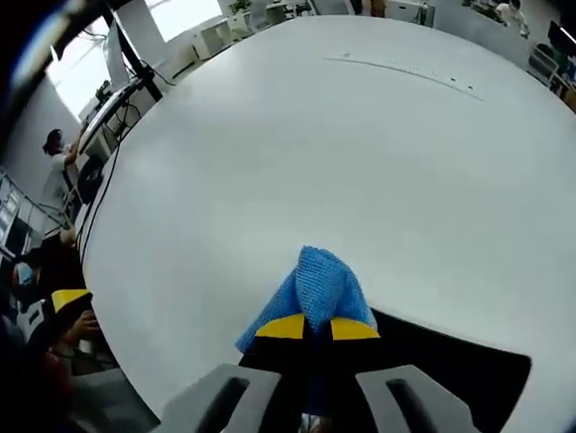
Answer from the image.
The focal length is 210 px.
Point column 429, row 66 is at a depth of 274 mm.
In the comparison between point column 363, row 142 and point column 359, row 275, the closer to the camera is point column 359, row 275.
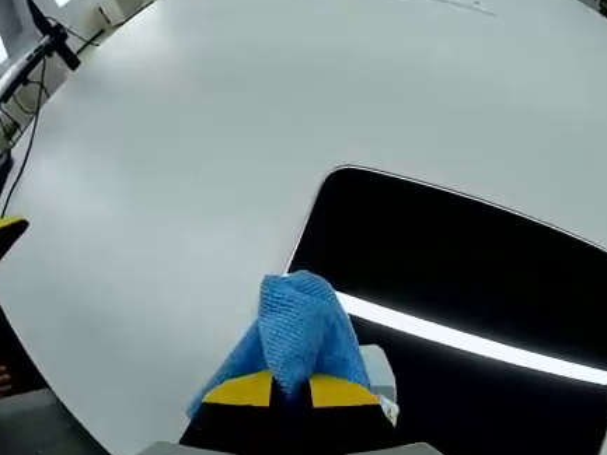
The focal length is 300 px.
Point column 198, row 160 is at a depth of 210 mm.
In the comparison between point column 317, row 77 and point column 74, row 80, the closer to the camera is point column 317, row 77.
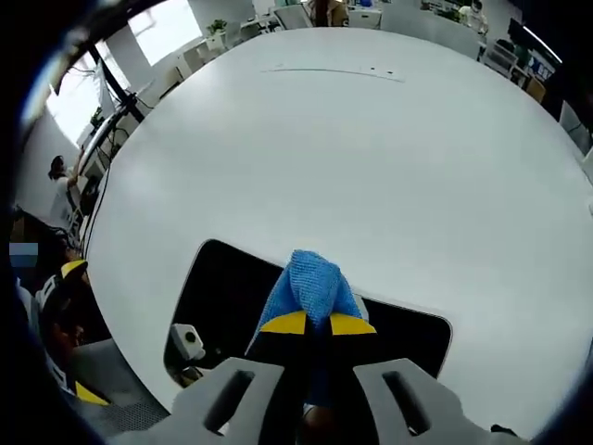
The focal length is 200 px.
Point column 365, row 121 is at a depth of 205 mm.
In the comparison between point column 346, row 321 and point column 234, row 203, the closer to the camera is point column 346, row 321.
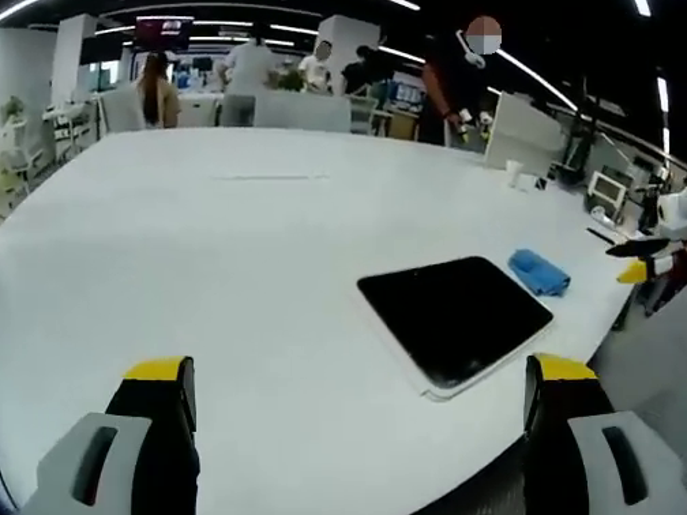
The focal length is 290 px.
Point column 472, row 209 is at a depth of 664 mm.
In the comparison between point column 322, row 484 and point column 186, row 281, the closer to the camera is point column 322, row 484.
